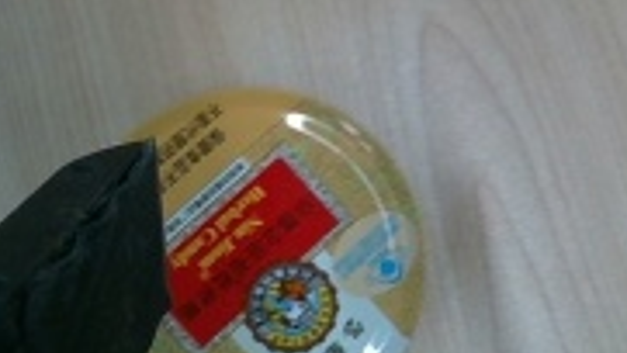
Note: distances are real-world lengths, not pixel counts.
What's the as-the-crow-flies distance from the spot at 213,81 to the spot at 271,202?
0.040 m
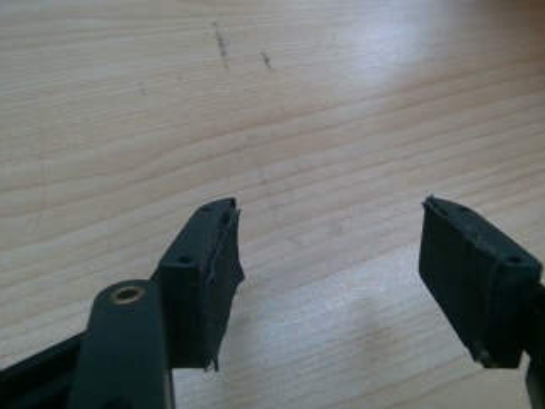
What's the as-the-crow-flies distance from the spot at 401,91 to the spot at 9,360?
0.195 m
